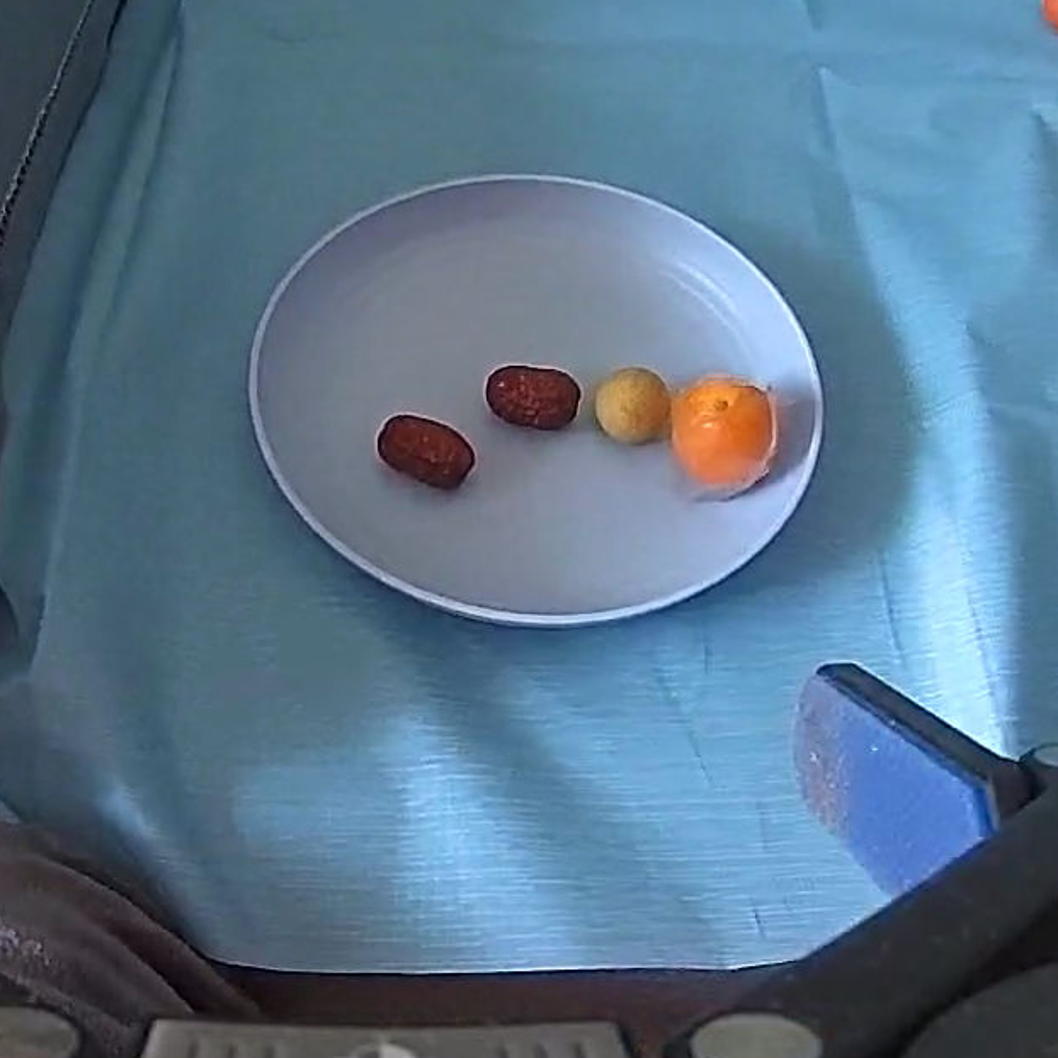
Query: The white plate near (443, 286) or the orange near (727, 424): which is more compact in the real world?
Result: The orange.
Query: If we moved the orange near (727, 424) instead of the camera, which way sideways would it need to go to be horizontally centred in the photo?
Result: Left.
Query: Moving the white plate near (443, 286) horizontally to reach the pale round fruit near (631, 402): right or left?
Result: Right.
